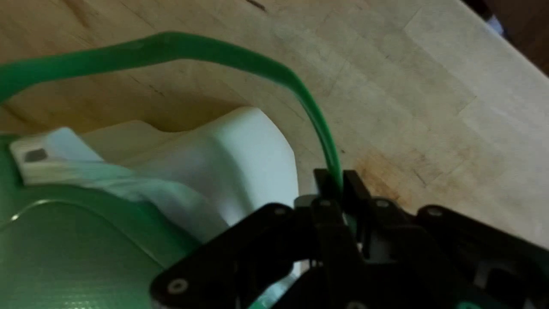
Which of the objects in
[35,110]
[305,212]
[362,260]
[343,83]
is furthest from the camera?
[35,110]

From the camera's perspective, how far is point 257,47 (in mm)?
304

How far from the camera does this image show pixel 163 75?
13.07 inches

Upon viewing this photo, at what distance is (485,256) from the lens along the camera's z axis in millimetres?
102

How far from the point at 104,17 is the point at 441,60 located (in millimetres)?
329

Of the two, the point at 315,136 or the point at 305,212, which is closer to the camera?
the point at 305,212

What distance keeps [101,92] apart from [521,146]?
0.43 m

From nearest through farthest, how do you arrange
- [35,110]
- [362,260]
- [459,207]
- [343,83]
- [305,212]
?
[362,260], [305,212], [343,83], [459,207], [35,110]

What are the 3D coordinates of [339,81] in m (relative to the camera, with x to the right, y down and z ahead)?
(0.059, -0.071, 0.300)

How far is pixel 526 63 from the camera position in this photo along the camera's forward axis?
0.27m

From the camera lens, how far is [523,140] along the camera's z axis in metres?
0.29

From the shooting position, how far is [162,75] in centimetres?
33.2

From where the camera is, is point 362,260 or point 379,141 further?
point 379,141

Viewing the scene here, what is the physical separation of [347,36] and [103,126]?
0.29m

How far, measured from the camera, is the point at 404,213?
123 millimetres

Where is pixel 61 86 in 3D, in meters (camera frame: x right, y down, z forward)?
(-0.246, -0.080, 0.360)

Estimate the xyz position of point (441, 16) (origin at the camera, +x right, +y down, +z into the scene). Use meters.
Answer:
(0.139, -0.117, 0.265)

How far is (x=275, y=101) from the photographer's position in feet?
1.05

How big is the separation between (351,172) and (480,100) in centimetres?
19.9

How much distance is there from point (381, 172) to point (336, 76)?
109 mm

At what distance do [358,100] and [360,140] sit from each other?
0.04 meters

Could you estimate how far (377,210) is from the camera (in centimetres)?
12.2

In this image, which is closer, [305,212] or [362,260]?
[362,260]
